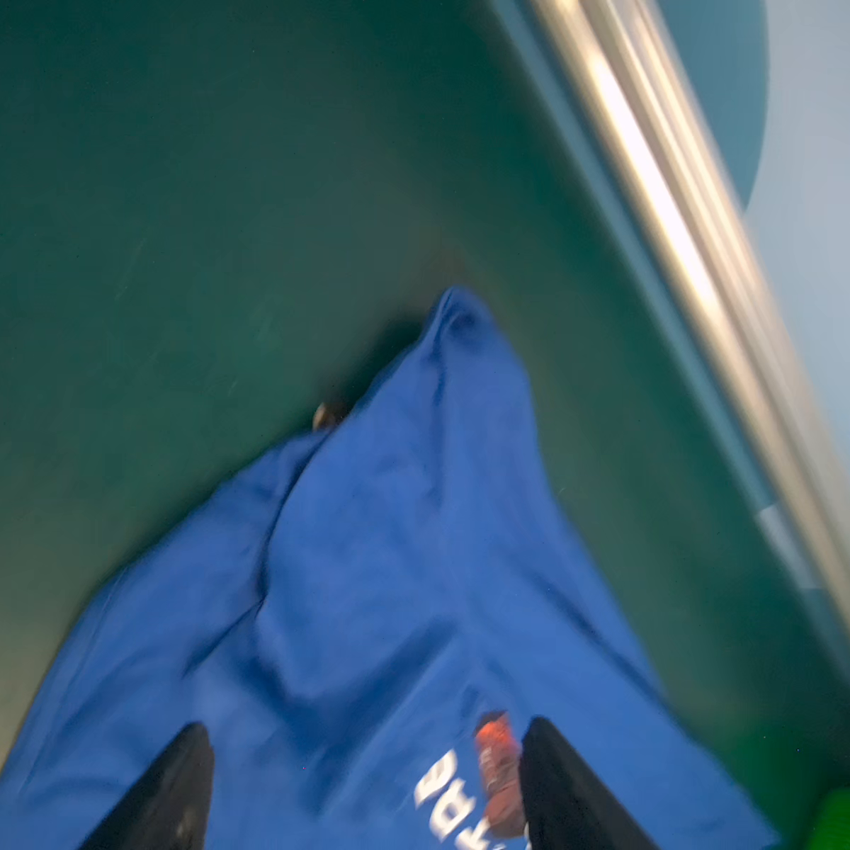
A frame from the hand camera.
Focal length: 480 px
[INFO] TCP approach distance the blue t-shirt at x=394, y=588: 6.2 in.
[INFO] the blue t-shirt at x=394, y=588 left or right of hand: Right.
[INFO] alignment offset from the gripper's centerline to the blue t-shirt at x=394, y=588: 0.7 in right, 4.7 in down.
